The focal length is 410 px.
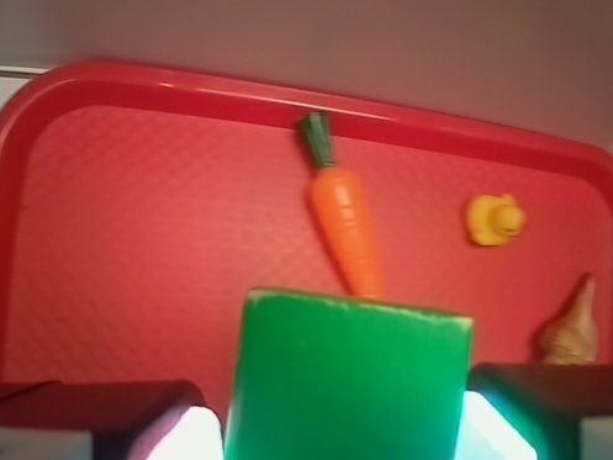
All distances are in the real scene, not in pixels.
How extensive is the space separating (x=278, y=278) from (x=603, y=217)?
9.58 inches

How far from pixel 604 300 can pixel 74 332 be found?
0.348 m

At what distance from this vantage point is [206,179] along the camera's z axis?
0.237 meters

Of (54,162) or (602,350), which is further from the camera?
(602,350)

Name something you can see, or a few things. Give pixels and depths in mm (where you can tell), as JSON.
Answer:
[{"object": "carrot", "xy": [344, 218], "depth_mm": 230}, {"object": "green block", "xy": [339, 428]}, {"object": "shell", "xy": [570, 326], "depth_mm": 251}, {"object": "tray", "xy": [16, 156], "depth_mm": 216}, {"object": "duck", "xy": [493, 221], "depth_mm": 252}]

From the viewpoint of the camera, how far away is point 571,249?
0.277 metres

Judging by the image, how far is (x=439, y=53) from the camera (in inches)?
8.18

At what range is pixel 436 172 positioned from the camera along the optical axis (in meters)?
0.264

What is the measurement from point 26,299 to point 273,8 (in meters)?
0.195

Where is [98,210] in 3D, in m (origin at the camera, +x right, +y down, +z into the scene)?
(-0.115, -0.011, 0.225)

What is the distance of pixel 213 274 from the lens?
231 millimetres

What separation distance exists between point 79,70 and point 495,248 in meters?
0.272

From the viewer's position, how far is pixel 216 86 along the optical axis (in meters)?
0.233

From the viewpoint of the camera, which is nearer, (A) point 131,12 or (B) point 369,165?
(A) point 131,12

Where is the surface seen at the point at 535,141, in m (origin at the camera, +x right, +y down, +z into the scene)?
(0.151, -0.059, 0.263)

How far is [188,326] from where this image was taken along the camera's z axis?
0.740 feet

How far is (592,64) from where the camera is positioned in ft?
0.655
